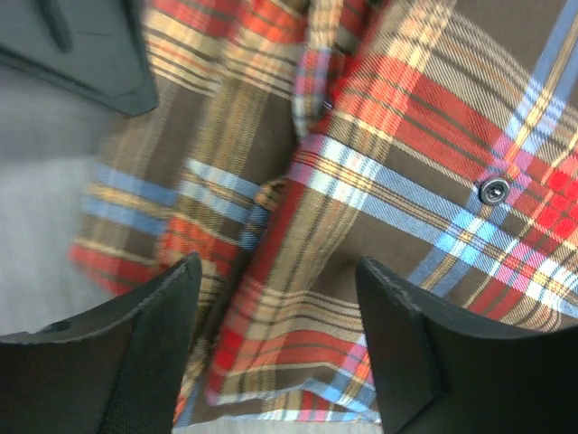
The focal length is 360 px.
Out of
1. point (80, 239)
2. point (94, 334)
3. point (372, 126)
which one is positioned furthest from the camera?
point (80, 239)

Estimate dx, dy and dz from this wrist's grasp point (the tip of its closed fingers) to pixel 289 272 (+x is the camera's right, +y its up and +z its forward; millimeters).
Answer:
(3, -3, -6)

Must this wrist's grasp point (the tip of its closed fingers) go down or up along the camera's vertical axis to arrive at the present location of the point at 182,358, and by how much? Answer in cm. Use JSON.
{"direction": "down", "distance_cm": 2.9}

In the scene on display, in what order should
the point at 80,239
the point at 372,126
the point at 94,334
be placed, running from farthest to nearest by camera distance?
the point at 80,239, the point at 372,126, the point at 94,334

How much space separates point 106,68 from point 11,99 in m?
0.072

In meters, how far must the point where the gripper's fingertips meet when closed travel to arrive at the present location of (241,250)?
0.020

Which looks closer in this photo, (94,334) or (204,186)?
(94,334)

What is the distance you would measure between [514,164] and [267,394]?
0.151 meters

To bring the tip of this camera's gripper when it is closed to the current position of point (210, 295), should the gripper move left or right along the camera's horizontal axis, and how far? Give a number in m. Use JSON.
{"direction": "left", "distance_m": 0.032}

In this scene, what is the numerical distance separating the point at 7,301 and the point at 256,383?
0.120 m

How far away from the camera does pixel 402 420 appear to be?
0.307 feet

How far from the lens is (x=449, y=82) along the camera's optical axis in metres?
0.133

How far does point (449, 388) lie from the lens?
6.8 centimetres

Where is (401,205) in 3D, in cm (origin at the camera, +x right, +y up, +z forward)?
(4.4, 0.5, 14.1)

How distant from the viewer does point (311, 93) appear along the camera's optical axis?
0.460ft

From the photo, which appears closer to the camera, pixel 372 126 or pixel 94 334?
pixel 94 334

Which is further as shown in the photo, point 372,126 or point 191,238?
point 191,238

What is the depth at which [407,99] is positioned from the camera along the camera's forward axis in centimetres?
13.1

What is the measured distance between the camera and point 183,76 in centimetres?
14.0

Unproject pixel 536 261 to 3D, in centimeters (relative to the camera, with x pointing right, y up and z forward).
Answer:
(11.7, -2.0, 16.6)

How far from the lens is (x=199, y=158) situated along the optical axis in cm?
14.7

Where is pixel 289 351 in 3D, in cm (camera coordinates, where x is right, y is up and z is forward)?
(0.0, -6.1, 16.3)

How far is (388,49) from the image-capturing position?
127 millimetres

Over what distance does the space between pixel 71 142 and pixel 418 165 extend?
0.149 metres

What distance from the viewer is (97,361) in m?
0.063

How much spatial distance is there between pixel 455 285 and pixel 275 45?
0.423 ft

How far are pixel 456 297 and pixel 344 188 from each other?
0.253 ft
